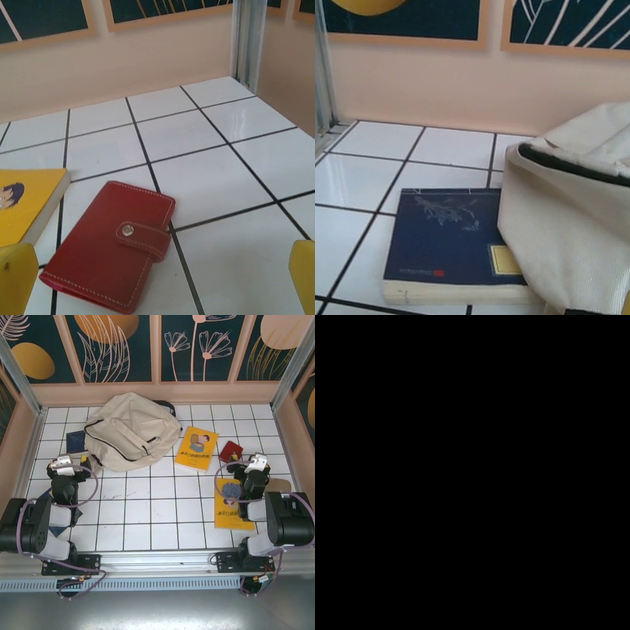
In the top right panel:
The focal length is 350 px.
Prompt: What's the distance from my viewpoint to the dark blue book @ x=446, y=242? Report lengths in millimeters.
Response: approx. 267 mm

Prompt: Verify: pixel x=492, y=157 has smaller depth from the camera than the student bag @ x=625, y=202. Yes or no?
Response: no

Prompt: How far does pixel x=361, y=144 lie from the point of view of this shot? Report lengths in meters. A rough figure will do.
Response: approx. 0.44 m

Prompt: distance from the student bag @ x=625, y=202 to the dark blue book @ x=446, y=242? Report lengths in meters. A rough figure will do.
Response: approx. 0.13 m

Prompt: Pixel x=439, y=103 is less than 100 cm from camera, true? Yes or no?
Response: yes

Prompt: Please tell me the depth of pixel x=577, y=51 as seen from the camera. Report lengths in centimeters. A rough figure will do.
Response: approx. 46 cm

